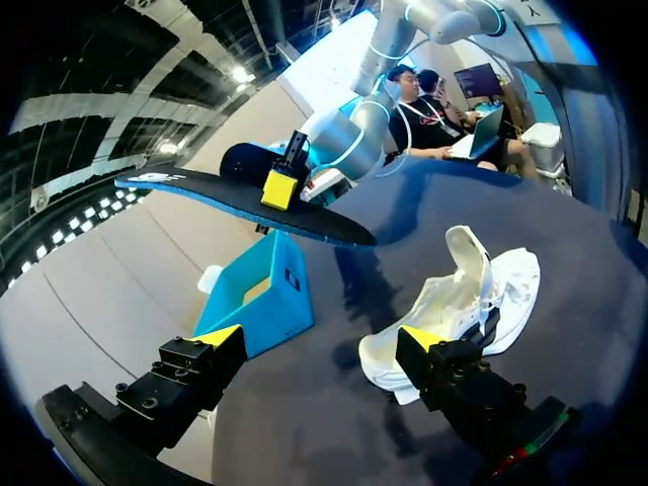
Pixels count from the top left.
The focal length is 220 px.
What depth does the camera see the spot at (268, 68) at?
About 3920 mm.

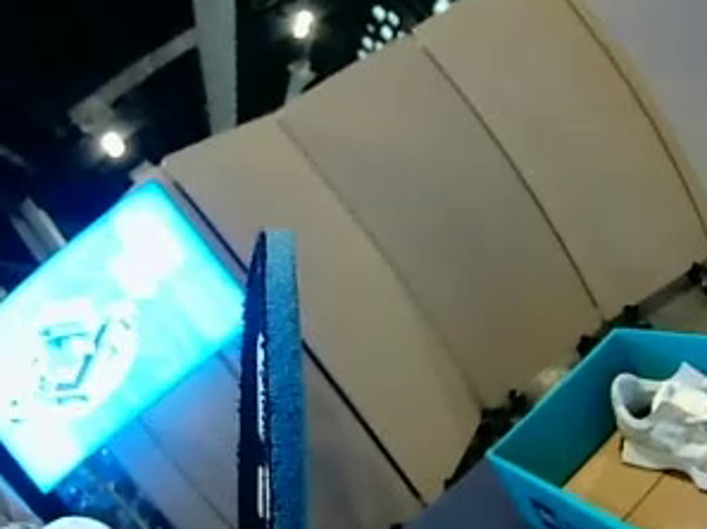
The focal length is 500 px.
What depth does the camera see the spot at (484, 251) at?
About 2374 mm.

